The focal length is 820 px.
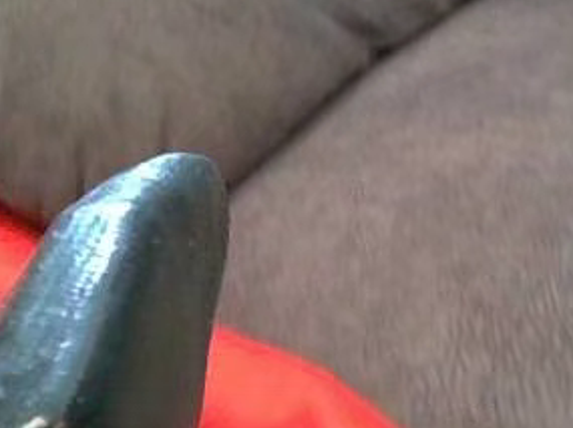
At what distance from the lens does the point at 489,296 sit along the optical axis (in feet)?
0.847

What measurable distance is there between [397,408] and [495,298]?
1.86 inches

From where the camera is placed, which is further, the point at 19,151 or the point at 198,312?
the point at 19,151

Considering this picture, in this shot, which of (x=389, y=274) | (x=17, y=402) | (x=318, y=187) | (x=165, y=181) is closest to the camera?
(x=17, y=402)

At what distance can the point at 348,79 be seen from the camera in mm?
341

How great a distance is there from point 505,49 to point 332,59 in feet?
0.241

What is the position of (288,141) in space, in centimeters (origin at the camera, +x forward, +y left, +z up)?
(33.3, -0.1, 3.0)

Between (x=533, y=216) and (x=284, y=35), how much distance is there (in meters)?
0.117

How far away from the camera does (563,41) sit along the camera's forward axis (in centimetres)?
33.1

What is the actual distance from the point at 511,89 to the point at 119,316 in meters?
0.275

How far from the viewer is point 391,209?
29.4 centimetres

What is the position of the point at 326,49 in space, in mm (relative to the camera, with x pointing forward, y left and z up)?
(328, -16, 67)

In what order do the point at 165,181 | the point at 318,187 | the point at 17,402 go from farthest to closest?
the point at 318,187 → the point at 165,181 → the point at 17,402

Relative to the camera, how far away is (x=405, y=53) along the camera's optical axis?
35.1 centimetres

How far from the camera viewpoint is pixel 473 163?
295 mm

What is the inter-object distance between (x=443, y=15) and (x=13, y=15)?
186mm

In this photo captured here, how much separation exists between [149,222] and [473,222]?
21.6 cm

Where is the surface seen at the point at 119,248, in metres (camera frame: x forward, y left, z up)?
(0.072, 0.014, -0.003)

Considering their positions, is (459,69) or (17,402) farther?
(459,69)

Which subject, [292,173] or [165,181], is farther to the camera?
[292,173]

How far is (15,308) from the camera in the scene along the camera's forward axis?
0.223 feet

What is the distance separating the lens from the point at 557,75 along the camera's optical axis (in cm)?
31.5

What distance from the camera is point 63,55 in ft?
0.912
